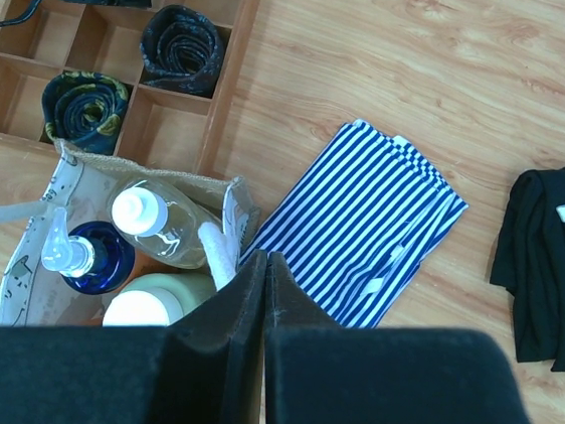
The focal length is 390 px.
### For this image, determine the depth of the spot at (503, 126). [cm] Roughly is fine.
43 centimeters

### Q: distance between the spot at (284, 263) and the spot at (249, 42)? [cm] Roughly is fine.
39 centimeters

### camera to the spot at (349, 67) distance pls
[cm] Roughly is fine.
45 centimeters

